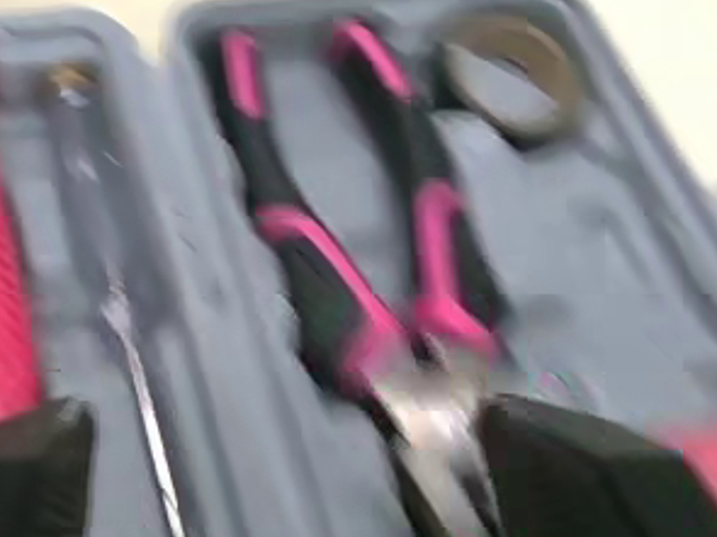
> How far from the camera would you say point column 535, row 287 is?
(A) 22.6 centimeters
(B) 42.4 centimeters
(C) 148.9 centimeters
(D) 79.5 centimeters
(A) 22.6 centimeters
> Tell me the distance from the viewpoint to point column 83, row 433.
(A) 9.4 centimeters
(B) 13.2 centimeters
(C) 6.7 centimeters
(A) 9.4 centimeters
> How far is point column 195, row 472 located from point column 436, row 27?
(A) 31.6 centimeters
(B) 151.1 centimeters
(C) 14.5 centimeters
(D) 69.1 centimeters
(C) 14.5 centimeters
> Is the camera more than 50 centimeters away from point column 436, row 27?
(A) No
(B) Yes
(A) No
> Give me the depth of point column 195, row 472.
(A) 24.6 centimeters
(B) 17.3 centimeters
(B) 17.3 centimeters
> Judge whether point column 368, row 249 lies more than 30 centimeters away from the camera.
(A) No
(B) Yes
(A) No
